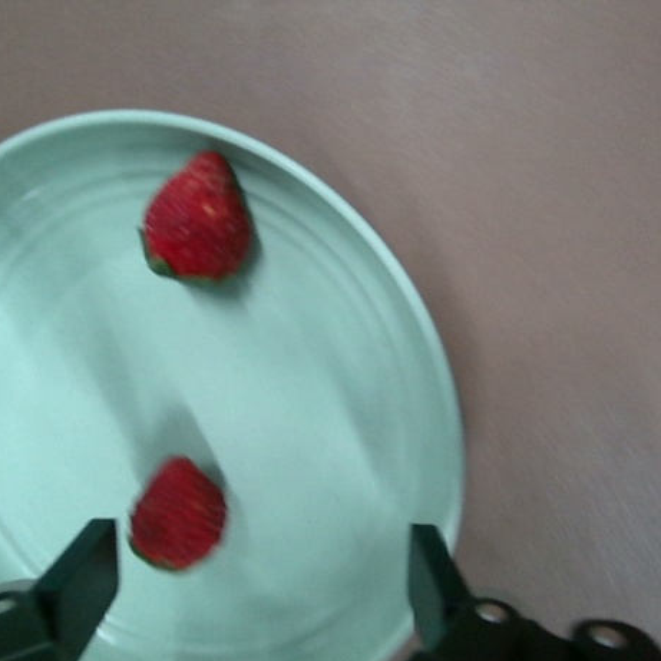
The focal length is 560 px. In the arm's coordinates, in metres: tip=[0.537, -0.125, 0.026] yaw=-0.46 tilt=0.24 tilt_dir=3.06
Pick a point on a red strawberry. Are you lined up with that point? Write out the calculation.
Red strawberry: at (181, 512)
Spot straight below the gripper: (285, 520)
Error right in the image ≈ -0.029 m
Error up in the image ≈ 0.009 m
Image right, in the arm's axes = (cos(yaw), sin(yaw)) = (cos(-0.46), sin(-0.46)) = (0.896, -0.444)
Image up, in the arm's axes = (-sin(yaw), cos(yaw)) = (0.444, 0.896)
Move = error right × image right + error up × image up = -0.029 × (0.896, -0.444) + 0.009 × (0.444, 0.896) = (-0.022, 0.021) m
New position = tip + move = (0.537, -0.125) + (-0.022, 0.021) = (0.515, -0.104) m
Distance to move = √((-0.022)² + 0.021²) = 0.030 m
Lined up (within 0.02 m)? 0.030 ≥ 0.02, so no
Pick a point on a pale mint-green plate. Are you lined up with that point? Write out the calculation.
Pale mint-green plate: at (46, 366)
Spot straight below the gripper: (285, 520)
Error right in the image ≈ -0.088 m
Error up in the image ≈ 0.050 m
Image right, in the arm's axes = (cos(yaw), sin(yaw)) = (cos(-0.46), sin(-0.46)) = (0.896, -0.444)
Image up, in the arm's axes = (-sin(yaw), cos(yaw)) = (0.444, 0.896)
Move = error right × image right + error up × image up = -0.088 × (0.896, -0.444) + 0.050 × (0.444, 0.896) = (-0.057, 0.084) m
New position = tip + move = (0.537, -0.125) + (-0.057, 0.084) = (0.480, -0.041) m
Distance to move = √((-0.057)² + 0.084²) = 0.102 m
Lined up (within 0.02 m)? 0.102 ≥ 0.02, so no
